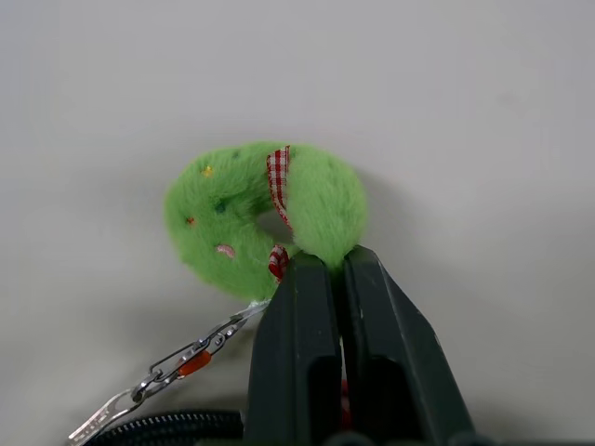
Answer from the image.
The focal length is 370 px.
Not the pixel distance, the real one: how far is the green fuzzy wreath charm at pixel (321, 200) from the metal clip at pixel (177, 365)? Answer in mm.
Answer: about 68 mm
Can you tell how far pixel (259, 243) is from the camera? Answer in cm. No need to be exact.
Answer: about 10 cm
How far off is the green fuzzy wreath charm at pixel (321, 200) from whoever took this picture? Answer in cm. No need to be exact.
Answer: about 9 cm
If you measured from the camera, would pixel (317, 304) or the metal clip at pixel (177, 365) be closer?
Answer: pixel (317, 304)
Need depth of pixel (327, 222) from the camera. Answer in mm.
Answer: about 85 mm
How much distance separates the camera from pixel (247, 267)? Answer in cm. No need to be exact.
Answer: about 10 cm
